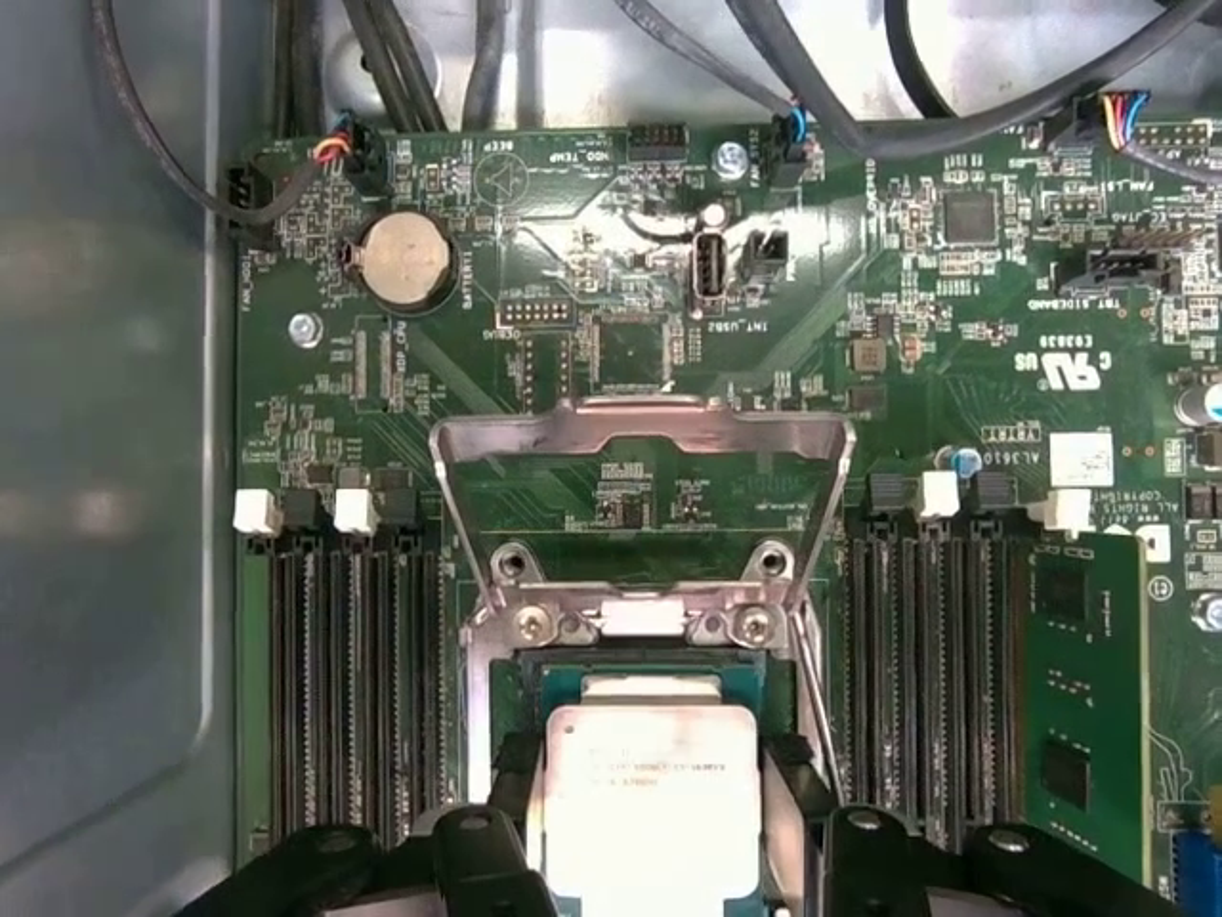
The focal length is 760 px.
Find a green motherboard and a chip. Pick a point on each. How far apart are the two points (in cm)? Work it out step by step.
Green motherboard: pixel (999, 304), depth ≈ 16.2 cm
Chip: pixel (969, 211), depth ≈ 16.3 cm
Offset across the image ≈ 2.1 cm
Depth offset = 16.3 - 16.2 = 0.1 cm
Total distance = √(offset across the image² + depth offset²) = √(2.1² + 0.1²) = 2.1 cm
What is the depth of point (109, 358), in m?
0.133
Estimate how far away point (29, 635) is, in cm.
11.5
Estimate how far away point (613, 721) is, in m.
0.153
